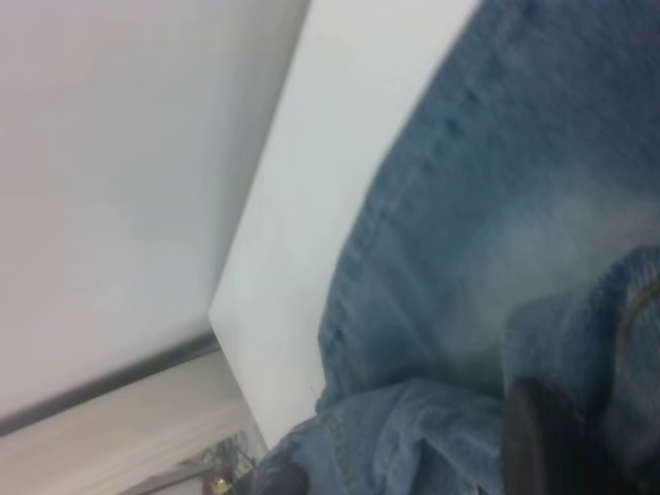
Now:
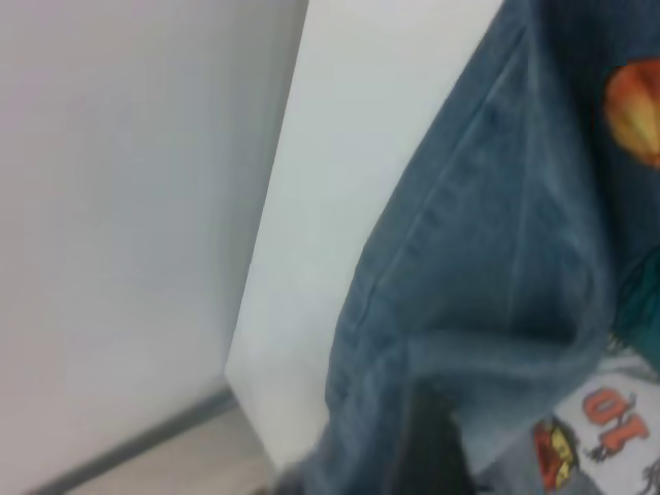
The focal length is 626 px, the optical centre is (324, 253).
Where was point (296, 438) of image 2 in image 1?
[275, 374]
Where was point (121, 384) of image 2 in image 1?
[106, 305]
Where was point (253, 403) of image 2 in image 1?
[234, 340]
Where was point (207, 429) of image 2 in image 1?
[186, 363]
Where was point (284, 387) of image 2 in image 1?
[269, 321]
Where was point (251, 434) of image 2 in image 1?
[228, 372]
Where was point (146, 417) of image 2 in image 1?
[127, 344]
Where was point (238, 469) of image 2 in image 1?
[213, 404]
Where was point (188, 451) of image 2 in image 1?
[165, 382]
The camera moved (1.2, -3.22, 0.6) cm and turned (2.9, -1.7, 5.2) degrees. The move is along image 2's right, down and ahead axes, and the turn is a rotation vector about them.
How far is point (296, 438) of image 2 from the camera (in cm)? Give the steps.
In image 1: (275, 374)
Lens distortion: small
Without the rotation = (275, 374) rotated by (-2.9, 1.7, -5.2) degrees = (306, 410)
Disparity in y = 410 − 438 = -28 px
Pixels from centre = 410 − 253 = 157 px
Depth = (focal length × move down − pixels from centre × move ahead) ÷ disparity = (626 × (-3.22) − 157 × 0.6) ÷ (-28) = (-2015.72 − 94.2) ÷ (-28) = -2109.92 ÷ (-28) = 75.4 cm
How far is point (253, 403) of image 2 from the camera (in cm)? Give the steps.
In image 1: (234, 340)
Lens distortion: small
Without the rotation = (234, 340) rotated by (-2.9, 1.7, -5.2) degrees = (262, 379)
Disparity in y = 379 − 403 = -24 px
Pixels from centre = 379 − 253 = 126 px
Depth = (focal length × move down − pixels from centre × move ahead) ÷ disparity = (626 × (-3.22) − 126 × 0.6) ÷ (-24) = (-2015.72 − 75.6) ÷ (-24) = -2091.32 ÷ (-24) = 87.1 cm
